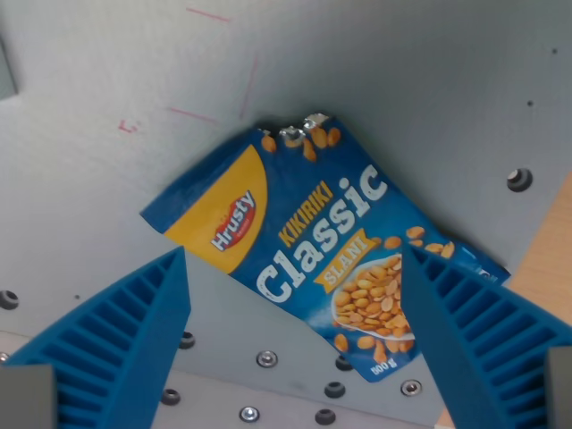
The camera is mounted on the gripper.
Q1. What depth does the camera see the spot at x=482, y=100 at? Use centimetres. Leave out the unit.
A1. 36.6

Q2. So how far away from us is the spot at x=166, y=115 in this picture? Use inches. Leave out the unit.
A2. 14.6

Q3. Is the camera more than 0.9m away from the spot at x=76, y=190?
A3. no

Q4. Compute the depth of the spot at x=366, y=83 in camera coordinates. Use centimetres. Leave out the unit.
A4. 36.1

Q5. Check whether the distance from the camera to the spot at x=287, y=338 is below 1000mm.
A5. yes

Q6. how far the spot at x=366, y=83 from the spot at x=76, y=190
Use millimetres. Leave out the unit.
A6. 219

